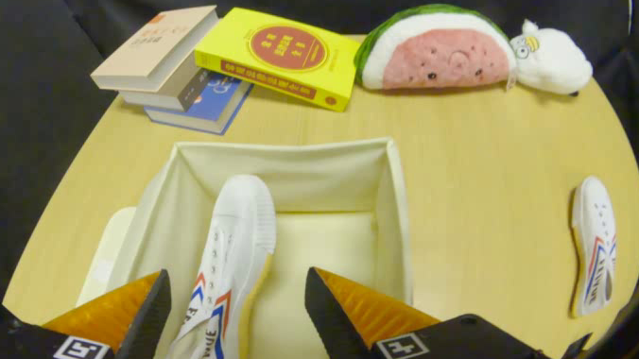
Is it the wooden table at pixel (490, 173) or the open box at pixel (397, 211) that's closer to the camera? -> the open box
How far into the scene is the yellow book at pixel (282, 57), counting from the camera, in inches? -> approximately 17.8 in
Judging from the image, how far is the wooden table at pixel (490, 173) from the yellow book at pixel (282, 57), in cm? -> approximately 38.7 cm
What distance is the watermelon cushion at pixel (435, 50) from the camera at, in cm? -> approximately 42.1 cm
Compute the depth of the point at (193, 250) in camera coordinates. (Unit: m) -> approximately 0.274 m
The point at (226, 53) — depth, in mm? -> approximately 433 mm
